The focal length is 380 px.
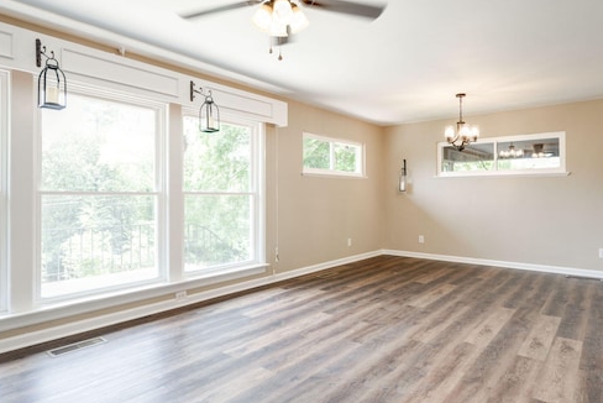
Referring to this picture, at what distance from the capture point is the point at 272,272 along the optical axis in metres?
5.18

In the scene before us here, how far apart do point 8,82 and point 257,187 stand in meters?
2.88

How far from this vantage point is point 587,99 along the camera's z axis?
567 cm

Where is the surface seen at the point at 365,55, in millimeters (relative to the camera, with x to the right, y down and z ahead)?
(626, -1465, 3833)

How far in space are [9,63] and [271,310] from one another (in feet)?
10.2

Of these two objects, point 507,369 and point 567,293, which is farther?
point 567,293

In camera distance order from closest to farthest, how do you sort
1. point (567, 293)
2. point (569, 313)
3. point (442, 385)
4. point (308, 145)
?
point (442, 385) < point (569, 313) < point (567, 293) < point (308, 145)

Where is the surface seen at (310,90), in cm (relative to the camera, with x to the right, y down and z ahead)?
(11, -149, 512)

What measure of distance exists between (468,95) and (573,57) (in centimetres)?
151

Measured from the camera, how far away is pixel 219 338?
3.18 m

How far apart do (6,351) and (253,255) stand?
280 cm

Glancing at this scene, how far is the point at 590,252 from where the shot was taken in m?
5.74

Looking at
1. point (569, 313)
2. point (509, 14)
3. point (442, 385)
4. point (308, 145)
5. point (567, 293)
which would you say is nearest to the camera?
point (442, 385)

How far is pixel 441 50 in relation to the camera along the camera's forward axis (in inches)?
146

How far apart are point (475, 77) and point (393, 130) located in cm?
299

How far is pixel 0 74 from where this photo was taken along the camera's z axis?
2766 millimetres

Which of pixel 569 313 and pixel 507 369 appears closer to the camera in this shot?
pixel 507 369

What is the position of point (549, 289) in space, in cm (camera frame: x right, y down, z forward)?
(307, 110, 495)

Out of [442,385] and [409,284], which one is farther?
[409,284]

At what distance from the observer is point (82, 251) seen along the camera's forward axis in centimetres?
331

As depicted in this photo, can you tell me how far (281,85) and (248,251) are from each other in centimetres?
219

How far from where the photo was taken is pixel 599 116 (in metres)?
5.63

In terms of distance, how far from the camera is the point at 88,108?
3341 millimetres
